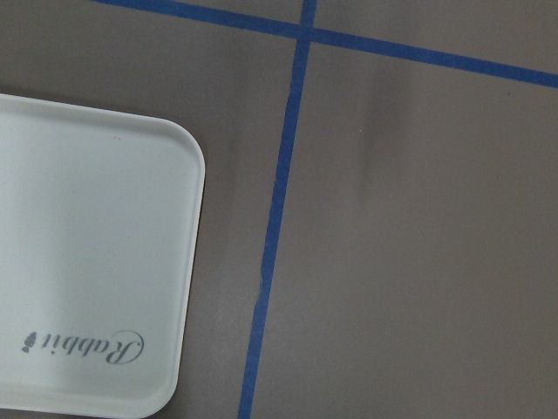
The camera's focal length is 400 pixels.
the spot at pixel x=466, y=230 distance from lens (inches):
12.5
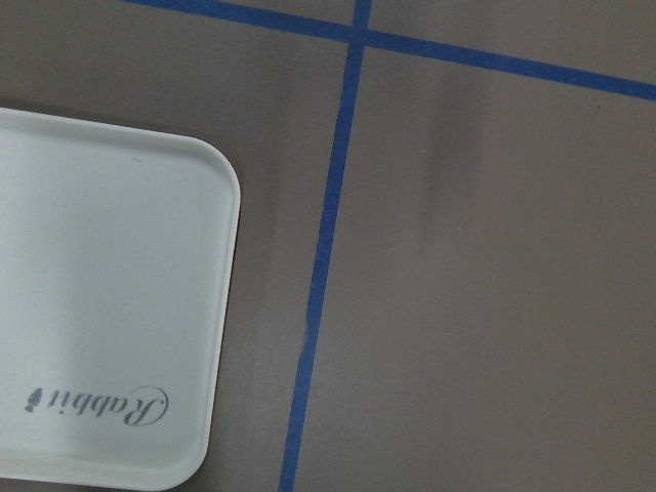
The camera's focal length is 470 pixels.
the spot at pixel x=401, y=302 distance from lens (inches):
12.3
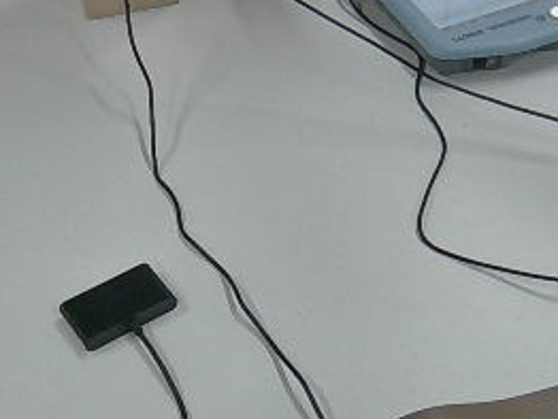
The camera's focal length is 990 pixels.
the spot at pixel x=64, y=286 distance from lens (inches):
28.9
